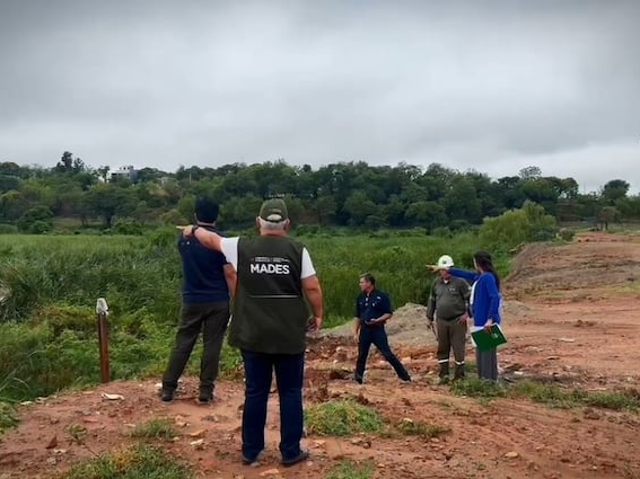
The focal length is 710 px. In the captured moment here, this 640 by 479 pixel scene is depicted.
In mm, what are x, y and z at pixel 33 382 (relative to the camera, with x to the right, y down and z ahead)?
(-3582, 1791, 8890)

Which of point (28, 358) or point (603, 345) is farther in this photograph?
point (603, 345)

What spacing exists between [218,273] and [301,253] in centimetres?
165

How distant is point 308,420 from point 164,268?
54.4 feet

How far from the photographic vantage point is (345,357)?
12103 mm

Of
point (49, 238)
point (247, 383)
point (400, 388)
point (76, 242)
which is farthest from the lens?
point (49, 238)

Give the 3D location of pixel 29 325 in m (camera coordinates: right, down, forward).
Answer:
(-4.78, 1.41, 11.72)

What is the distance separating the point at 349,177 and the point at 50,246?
173 ft

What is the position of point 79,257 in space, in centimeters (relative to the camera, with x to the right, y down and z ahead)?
(-669, 50, 1981)

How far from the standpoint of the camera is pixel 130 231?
4891 centimetres

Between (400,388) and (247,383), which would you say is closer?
(247,383)

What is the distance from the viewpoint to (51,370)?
9.23 meters

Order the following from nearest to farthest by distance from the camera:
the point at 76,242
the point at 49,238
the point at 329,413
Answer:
the point at 329,413
the point at 76,242
the point at 49,238

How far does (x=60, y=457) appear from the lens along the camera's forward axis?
5008 millimetres

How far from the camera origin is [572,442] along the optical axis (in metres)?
5.84

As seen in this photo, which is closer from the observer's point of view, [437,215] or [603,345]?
[603,345]

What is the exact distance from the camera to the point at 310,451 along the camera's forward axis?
501cm

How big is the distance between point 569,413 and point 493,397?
0.84 metres

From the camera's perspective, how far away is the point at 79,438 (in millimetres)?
5308

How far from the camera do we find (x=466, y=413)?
646cm

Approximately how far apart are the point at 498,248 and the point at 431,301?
37.4 m

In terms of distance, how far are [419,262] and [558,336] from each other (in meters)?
13.6

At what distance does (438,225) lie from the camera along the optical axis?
70.3m
